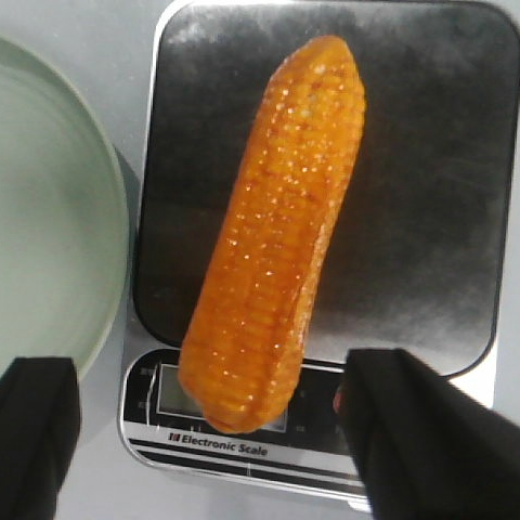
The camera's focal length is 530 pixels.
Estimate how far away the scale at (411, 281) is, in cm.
19.9
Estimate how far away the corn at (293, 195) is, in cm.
17.4
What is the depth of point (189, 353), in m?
0.179
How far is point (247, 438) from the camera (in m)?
0.223
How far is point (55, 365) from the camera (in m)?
0.105
